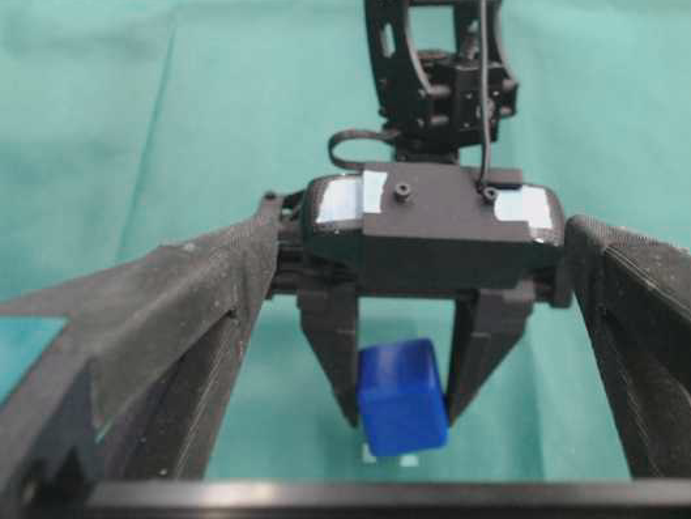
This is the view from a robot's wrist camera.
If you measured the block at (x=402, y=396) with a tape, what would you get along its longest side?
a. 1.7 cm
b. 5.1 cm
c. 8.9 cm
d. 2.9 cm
b
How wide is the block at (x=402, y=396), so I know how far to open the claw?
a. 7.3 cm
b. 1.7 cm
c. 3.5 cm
c
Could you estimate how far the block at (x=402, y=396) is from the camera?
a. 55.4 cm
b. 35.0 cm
b
